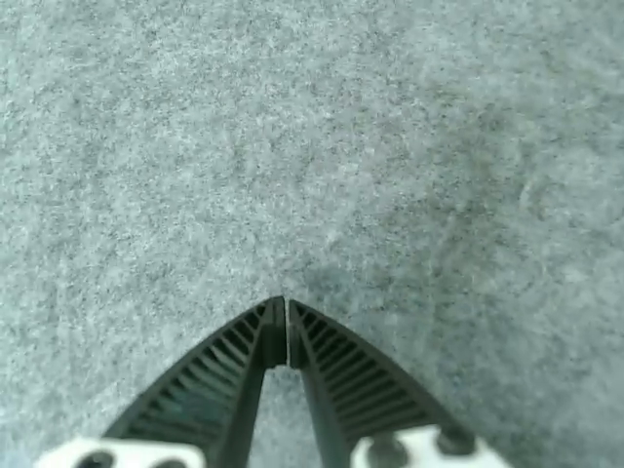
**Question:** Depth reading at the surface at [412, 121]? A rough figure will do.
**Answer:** About 7 inches.

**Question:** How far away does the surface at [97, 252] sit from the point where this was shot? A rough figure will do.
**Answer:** About 7 inches.

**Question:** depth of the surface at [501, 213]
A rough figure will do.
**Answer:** About 6 inches.

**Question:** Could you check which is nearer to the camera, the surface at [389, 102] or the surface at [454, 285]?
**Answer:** The surface at [454, 285].

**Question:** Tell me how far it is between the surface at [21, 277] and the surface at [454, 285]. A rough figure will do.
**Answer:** About 7 inches.

